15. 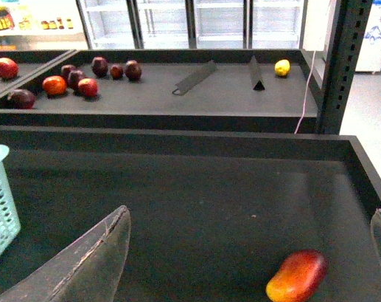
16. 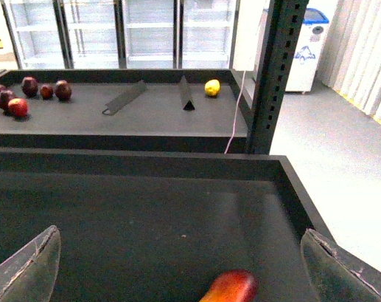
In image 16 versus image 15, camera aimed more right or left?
Right.
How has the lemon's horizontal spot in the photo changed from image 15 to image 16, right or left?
Left.
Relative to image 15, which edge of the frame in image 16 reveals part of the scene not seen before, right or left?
Right.
